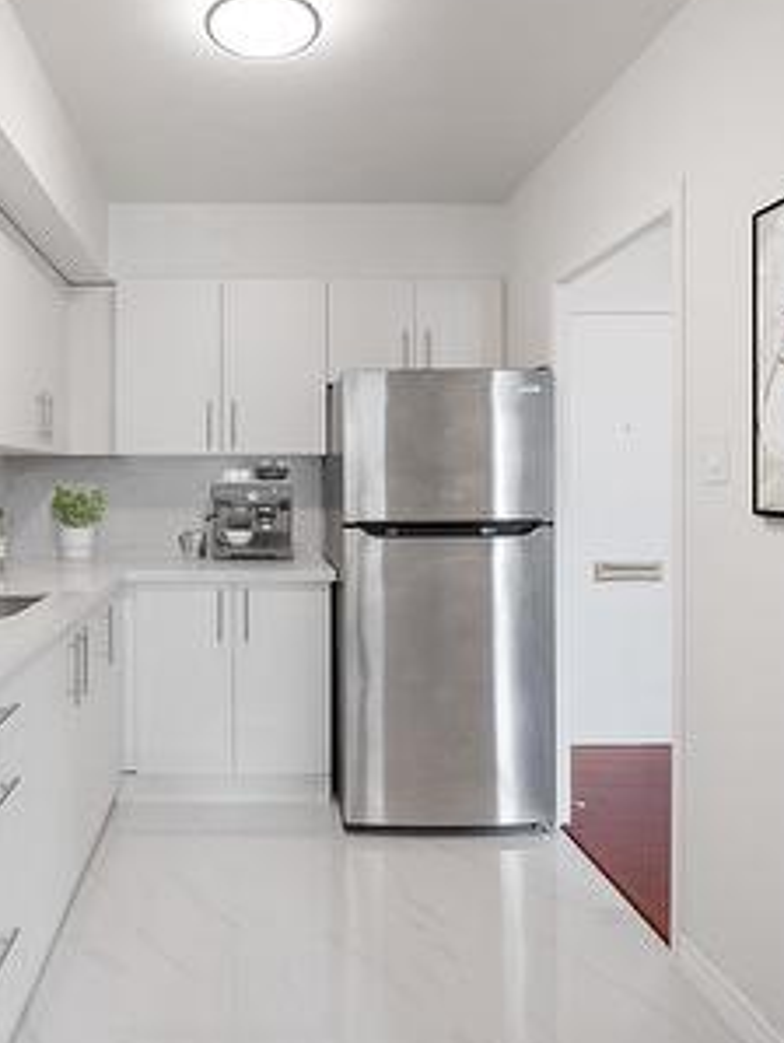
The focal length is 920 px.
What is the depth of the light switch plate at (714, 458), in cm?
224.4
